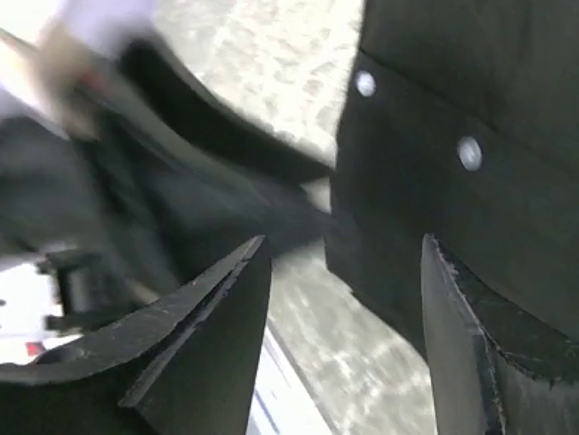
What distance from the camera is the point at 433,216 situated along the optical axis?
0.957 ft

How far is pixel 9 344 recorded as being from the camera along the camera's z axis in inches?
19.15

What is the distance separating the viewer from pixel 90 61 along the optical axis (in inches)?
9.17

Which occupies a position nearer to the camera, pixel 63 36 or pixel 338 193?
pixel 63 36

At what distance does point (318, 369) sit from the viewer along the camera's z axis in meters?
0.45

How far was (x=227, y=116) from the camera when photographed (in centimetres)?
27.4

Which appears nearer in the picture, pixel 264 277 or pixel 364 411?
pixel 264 277

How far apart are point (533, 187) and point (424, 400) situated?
0.17m

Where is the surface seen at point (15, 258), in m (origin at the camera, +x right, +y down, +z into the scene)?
(-0.116, 0.017, 0.260)

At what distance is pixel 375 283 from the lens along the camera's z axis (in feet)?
1.14

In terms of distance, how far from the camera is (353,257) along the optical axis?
0.36 meters

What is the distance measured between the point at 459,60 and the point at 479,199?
6.8 centimetres

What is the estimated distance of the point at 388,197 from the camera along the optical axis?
0.32 m

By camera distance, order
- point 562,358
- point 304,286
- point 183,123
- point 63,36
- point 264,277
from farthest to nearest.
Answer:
point 304,286 → point 183,123 → point 63,36 → point 264,277 → point 562,358

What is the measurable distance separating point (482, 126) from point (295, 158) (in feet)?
0.30

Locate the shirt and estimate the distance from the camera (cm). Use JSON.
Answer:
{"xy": [571, 52], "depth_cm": 21.7}

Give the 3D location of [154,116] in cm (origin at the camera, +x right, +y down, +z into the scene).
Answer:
(-5.0, -3.8, 21.9)
